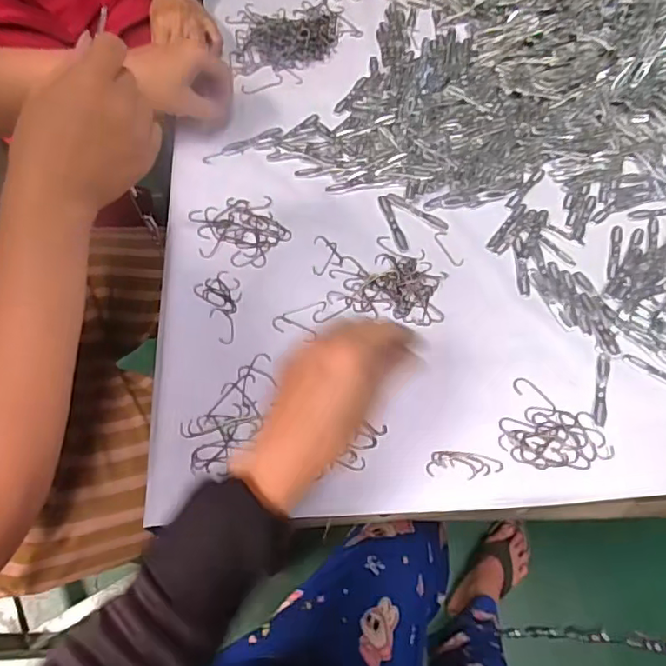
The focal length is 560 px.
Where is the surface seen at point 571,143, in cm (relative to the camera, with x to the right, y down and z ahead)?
(25.4, -20.2, 59.4)

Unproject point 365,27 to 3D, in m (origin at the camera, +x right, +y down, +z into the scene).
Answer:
(0.040, -0.376, 0.686)

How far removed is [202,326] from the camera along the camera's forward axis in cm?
49.2

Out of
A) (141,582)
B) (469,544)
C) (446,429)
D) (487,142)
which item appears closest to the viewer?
(141,582)

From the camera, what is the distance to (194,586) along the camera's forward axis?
29.6 cm

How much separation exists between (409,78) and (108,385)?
462mm

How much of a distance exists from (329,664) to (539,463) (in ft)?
0.78

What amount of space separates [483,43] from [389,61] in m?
0.11

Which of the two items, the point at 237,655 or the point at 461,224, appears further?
the point at 461,224

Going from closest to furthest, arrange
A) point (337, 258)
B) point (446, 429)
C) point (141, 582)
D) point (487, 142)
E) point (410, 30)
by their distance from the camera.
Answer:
point (141, 582) → point (446, 429) → point (337, 258) → point (487, 142) → point (410, 30)

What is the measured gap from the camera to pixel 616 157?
1.944ft

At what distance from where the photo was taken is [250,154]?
58.7 centimetres

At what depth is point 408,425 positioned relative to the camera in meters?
0.46

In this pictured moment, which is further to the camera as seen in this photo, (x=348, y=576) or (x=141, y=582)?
(x=348, y=576)

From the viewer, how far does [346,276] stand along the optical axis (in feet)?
1.71

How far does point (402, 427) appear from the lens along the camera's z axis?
0.46 meters

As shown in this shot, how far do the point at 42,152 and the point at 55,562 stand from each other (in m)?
0.32

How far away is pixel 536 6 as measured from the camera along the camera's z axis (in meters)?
0.66

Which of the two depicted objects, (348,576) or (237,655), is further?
(348,576)

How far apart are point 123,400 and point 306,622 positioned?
268 millimetres

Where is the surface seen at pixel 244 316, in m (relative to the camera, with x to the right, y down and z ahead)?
(-0.079, -0.014, 0.501)

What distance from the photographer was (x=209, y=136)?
592 millimetres

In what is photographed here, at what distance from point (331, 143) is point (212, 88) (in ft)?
0.44
